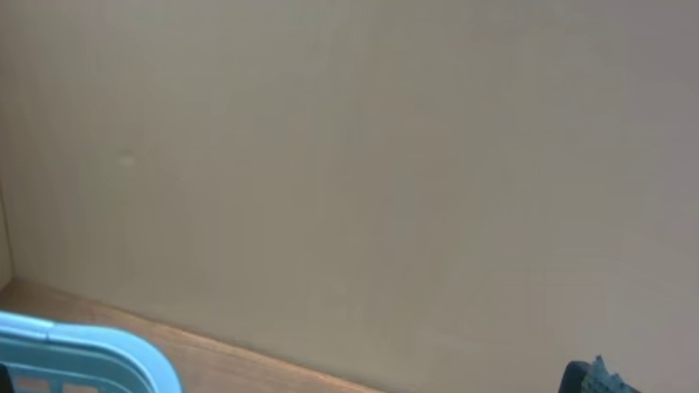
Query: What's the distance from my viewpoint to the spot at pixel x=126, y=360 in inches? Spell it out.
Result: thirteen inches
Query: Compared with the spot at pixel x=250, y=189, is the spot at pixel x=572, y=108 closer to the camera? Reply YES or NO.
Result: YES
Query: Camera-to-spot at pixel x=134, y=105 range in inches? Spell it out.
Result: twenty-two inches
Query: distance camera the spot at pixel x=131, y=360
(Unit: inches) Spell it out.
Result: thirteen inches
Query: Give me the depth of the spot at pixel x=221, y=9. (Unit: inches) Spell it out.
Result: nineteen inches
